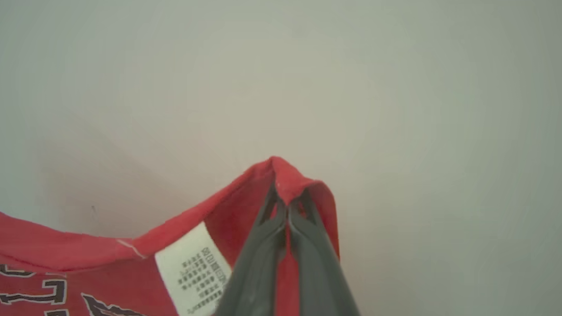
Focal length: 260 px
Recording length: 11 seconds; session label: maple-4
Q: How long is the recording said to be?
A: The recording is 11 seconds long.
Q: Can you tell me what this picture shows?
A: Dark gripper jaws are at a raised fold of red fabric with a white patch and dark markings, against a plain pale background.
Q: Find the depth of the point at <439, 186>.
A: 0.229 m.
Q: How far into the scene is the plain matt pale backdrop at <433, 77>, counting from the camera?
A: 0.222 m.
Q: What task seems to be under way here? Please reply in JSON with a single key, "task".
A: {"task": "gripping or handling a piece of red fabric"}
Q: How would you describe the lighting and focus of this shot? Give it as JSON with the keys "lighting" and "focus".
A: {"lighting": "soft and somewhat dim, with darker corners", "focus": "a little soft, but the main shapes are clear"}
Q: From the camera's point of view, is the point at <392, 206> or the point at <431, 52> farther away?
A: The point at <392, 206>.
